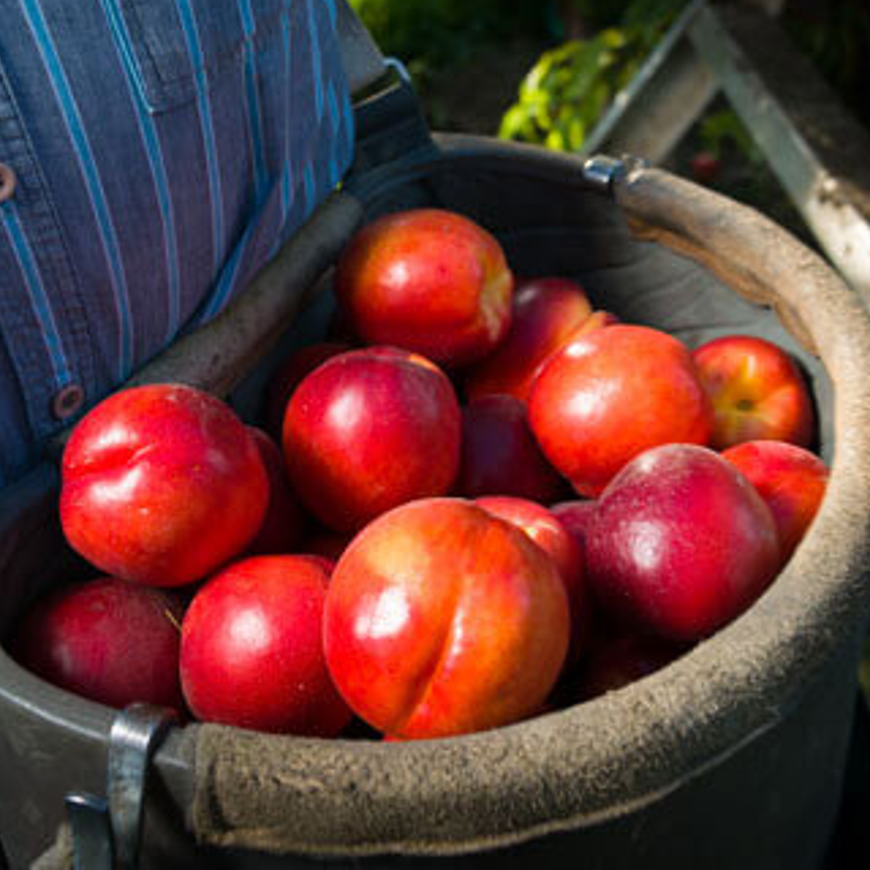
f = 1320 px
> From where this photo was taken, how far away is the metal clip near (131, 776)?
about 38.5 cm
